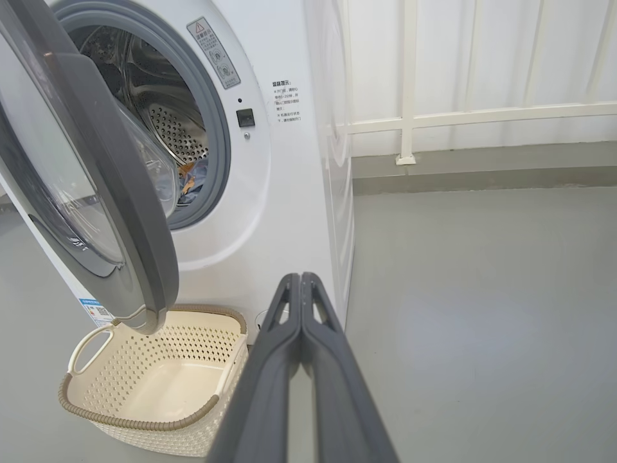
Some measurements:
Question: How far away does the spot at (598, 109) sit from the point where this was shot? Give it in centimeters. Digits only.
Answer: 99.4

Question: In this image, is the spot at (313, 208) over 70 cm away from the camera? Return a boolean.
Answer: false

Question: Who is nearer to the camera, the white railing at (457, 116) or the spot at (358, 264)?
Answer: spot at (358, 264)

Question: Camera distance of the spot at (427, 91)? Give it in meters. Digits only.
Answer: 1.061

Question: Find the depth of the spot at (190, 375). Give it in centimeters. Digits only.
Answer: 60.4

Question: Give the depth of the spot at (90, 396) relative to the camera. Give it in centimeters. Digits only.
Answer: 48.9

